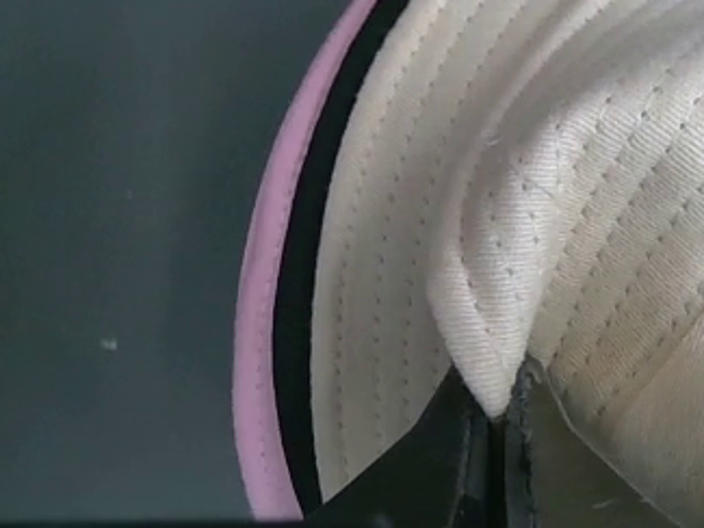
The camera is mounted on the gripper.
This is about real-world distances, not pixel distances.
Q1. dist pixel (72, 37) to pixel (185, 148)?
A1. 5.0 cm

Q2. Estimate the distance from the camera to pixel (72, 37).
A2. 29.7 cm

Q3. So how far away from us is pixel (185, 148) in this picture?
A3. 30.1 cm

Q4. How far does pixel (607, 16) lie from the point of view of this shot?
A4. 13.3 cm

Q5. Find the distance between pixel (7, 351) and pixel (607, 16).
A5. 21.1 cm

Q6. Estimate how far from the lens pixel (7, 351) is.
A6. 27.3 cm

